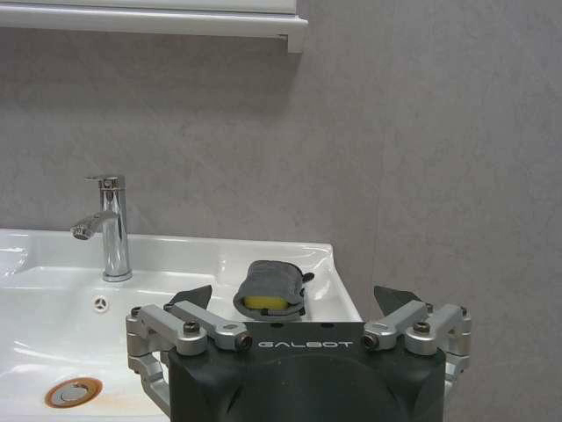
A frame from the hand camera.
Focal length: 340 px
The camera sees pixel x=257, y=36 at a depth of fifty-nine centimetres.
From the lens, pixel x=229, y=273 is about sixty-five centimetres away.
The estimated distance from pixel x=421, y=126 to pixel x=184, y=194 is forty-eight centimetres.
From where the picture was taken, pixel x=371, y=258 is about seventy centimetres away.
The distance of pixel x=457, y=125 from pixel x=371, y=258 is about thirty-one centimetres.
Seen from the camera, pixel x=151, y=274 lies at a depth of sixty-six centimetres.
